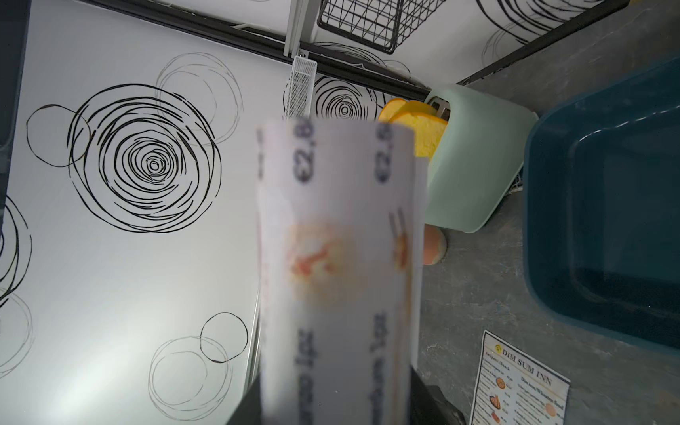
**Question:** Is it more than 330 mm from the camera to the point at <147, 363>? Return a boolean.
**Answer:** True

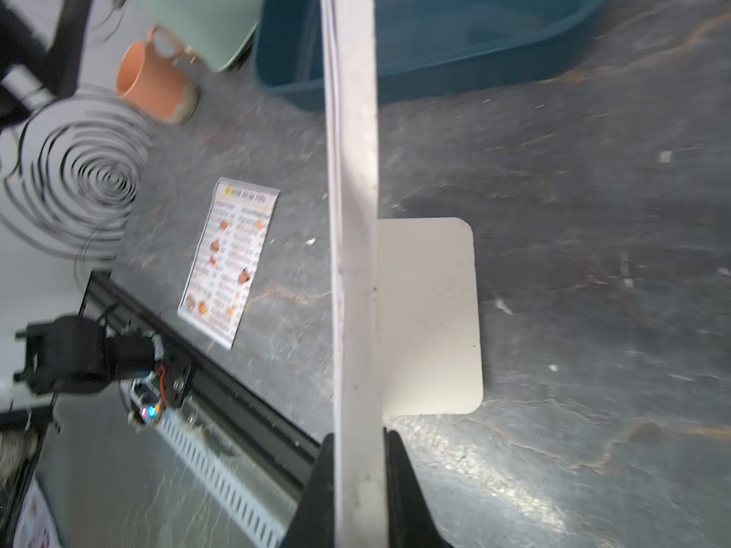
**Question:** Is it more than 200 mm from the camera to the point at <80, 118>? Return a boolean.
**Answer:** True

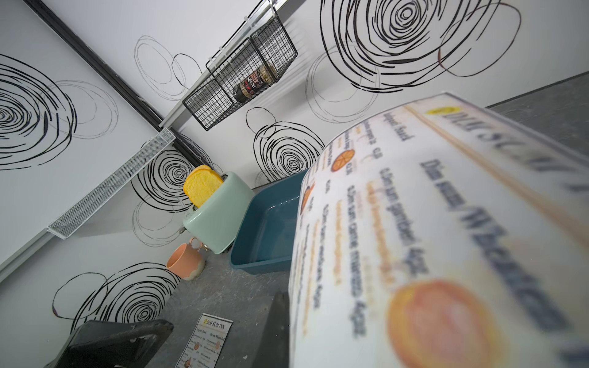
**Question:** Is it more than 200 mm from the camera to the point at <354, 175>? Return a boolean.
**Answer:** False

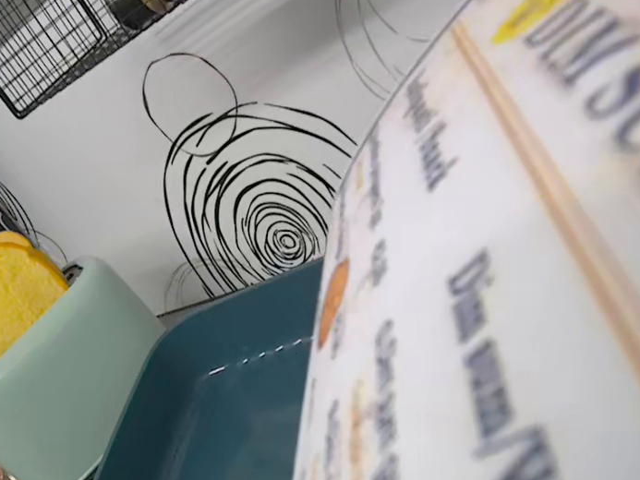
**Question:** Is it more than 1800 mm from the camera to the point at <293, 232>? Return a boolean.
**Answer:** False

